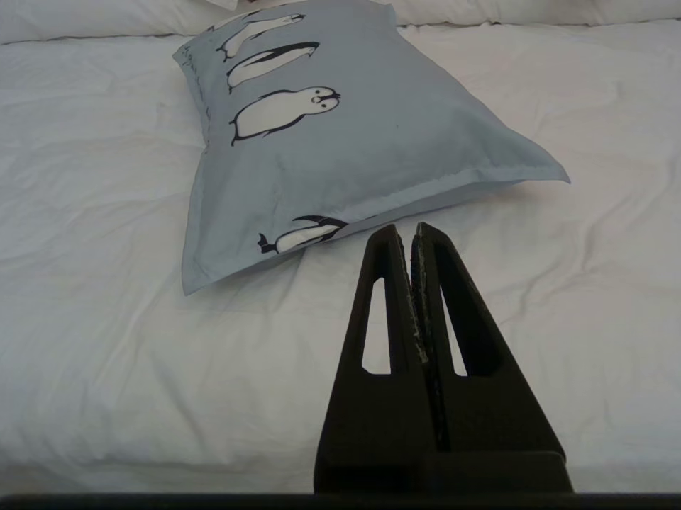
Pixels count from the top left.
> distance camera the surface at [92, 162]
[A] 0.07m
[B] 0.15m
[C] 0.31m
[D] 0.66m
D
> distance camera the surface at [17, 136]
[A] 0.72m
[B] 1.03m
[C] 0.51m
[D] 1.46m
A
> distance camera the surface at [131, 421]
[A] 0.81m
[B] 0.38m
[C] 1.74m
[D] 0.18m
B
> distance camera the surface at [496, 36]
[A] 0.45m
[B] 0.96m
B
